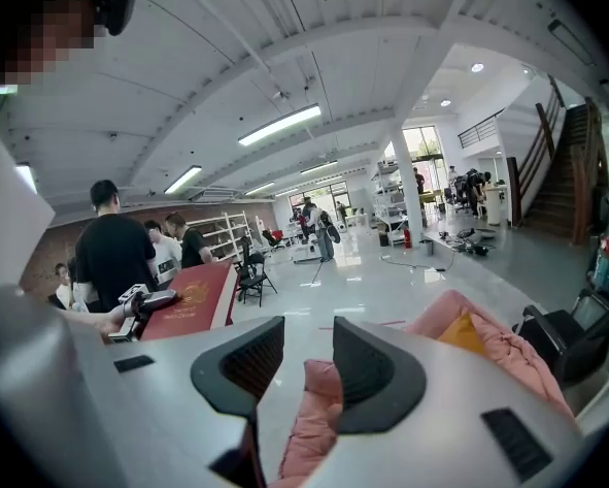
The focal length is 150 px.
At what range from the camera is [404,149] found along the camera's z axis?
2.54m

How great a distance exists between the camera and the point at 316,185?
4.75 metres

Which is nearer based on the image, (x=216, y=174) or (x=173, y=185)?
(x=173, y=185)

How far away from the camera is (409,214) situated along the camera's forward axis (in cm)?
284.1

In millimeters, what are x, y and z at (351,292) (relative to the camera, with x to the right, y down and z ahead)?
(686, 707, 2148)

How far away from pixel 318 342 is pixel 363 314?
603mm

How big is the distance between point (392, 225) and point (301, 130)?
298.8 cm

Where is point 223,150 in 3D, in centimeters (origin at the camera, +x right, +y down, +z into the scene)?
(-161.8, -184.5, 259.7)

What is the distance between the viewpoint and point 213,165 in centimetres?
308.6

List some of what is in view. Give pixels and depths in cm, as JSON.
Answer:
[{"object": "book", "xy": [190, 300], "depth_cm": 25.6}]

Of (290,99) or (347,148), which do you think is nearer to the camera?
(290,99)

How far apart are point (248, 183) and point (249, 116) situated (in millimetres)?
3217

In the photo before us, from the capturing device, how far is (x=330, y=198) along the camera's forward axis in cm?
474.6

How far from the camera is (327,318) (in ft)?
5.79

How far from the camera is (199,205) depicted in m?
4.39

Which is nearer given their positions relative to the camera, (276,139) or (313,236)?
(276,139)

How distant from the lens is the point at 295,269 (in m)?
3.67

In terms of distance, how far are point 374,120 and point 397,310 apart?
3.18m
